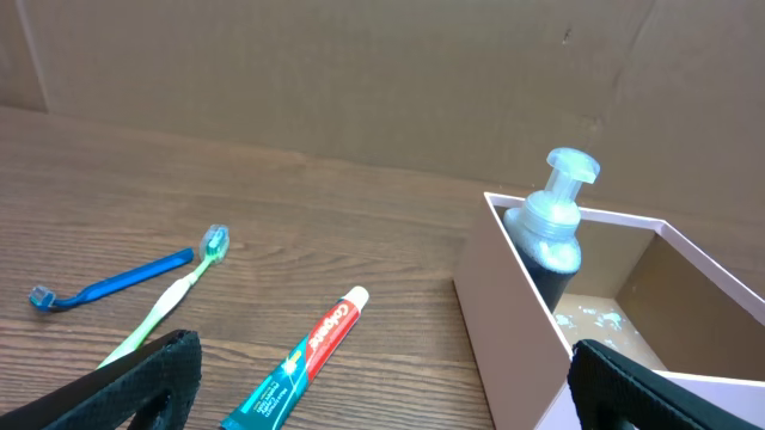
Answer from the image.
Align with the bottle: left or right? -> Right
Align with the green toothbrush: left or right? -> Left
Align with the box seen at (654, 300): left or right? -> Right
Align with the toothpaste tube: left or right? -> Left
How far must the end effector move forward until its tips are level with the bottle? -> 0.178 m
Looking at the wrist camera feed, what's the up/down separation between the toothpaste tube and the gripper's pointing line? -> Down 0.140 m
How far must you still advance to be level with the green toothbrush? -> 0.229 m
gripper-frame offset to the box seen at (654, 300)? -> Right 0.253 m, down 0.156 m, forward 0.218 m
